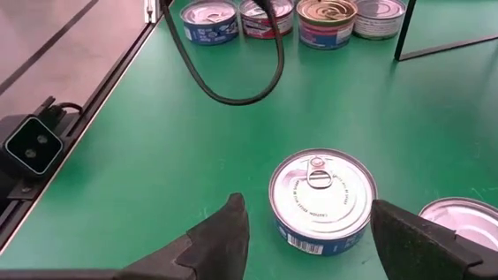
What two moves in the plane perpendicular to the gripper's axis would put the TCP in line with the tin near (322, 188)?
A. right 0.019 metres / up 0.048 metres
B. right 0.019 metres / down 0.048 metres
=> B
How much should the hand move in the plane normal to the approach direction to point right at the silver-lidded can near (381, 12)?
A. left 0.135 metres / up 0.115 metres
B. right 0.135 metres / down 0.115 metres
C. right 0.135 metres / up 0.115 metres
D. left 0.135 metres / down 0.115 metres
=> C
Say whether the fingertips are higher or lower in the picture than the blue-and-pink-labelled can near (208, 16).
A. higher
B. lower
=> B
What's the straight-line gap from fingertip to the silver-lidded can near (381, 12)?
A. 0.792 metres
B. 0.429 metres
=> B
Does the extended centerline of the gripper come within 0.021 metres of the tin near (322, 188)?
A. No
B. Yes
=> A
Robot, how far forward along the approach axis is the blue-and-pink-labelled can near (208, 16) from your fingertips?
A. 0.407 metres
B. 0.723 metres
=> A
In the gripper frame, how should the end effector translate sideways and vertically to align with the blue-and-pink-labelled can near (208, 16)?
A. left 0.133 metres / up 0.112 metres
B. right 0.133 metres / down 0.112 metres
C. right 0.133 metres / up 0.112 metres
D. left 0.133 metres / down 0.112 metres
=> A
